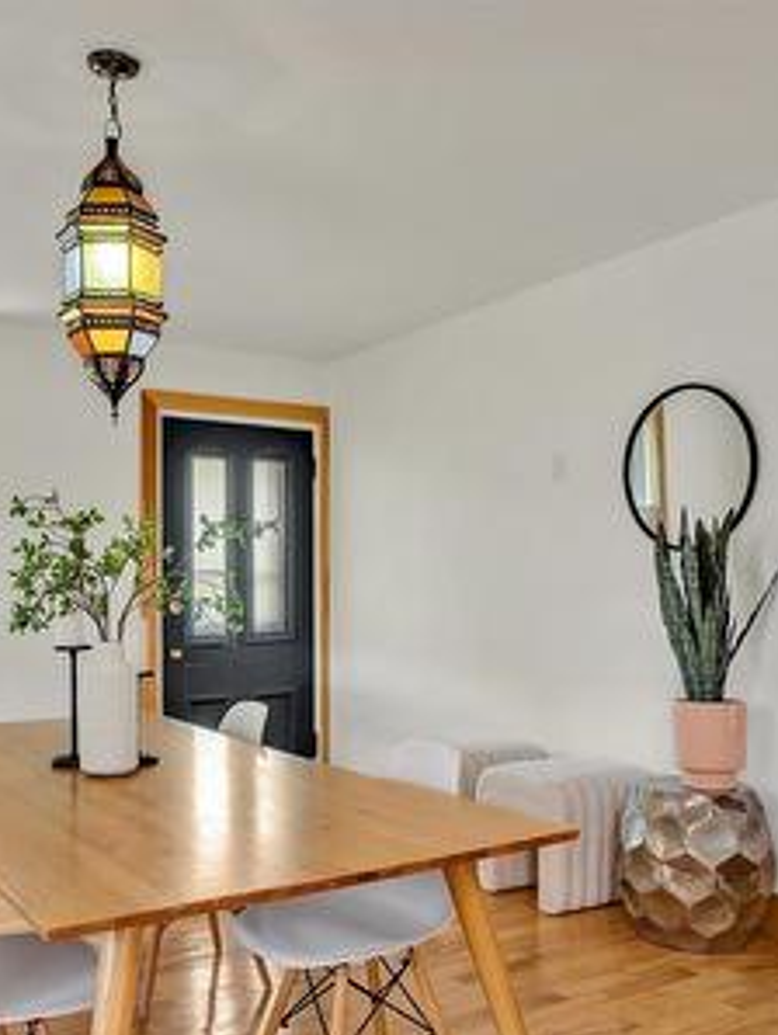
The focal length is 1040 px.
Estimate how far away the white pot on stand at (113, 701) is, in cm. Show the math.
Endpoints: (106, 643), (109, 776)
Actual size ≈ 30.6 cm
Apparent size = sqrt((109 - 106)^2 + (776 - 643)^2) = 133 px
Depth = focal length * actual size / apparent size = 1040 * 30.6 / 133 = 239.3 cm
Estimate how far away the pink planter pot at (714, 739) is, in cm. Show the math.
Endpoints: (709, 701), (709, 790)
Actual size ≈ 27.9 cm
Apparent size = 790 - 701 = 89 px
Depth = focal length * actual size / apparent size = 1040 * 27.9 / 89 = 326.0 cm
